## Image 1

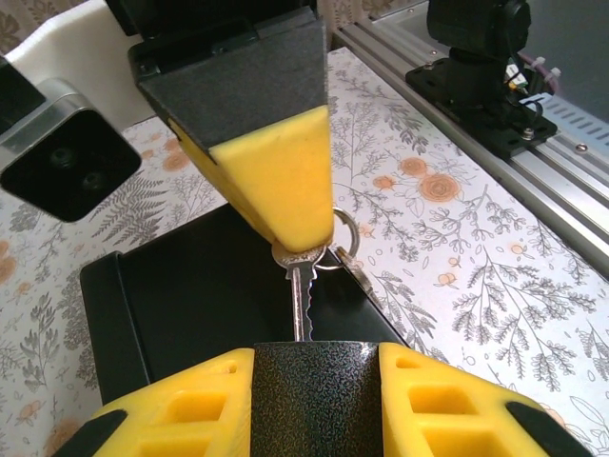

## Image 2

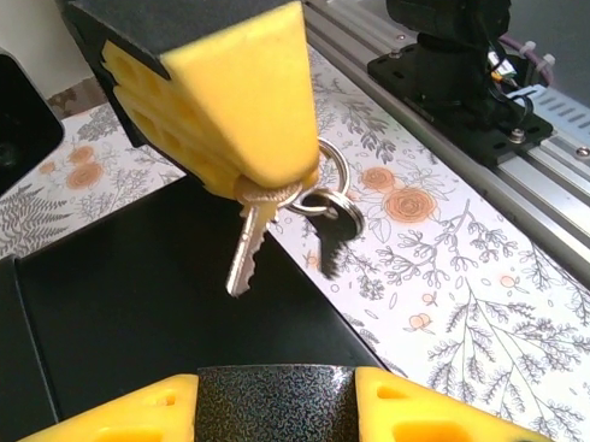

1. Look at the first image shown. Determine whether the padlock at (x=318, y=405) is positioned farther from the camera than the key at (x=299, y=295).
Nope.
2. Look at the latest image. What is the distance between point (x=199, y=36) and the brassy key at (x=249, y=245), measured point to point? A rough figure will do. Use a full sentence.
The actual distance between point (x=199, y=36) and the brassy key at (x=249, y=245) is close to 5 centimeters.
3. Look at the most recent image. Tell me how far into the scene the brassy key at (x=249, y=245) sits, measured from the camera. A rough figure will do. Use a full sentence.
From the lens, the brassy key at (x=249, y=245) is about 11 centimeters away.
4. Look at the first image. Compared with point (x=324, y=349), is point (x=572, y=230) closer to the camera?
Nope.
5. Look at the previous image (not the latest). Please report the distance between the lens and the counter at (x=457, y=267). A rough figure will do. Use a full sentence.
Seen from the camera, the counter at (x=457, y=267) lies at a depth of 32 centimeters.
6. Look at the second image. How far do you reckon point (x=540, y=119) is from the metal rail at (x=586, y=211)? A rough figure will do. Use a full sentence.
The vector from point (x=540, y=119) to the metal rail at (x=586, y=211) has a length of 10 centimeters.
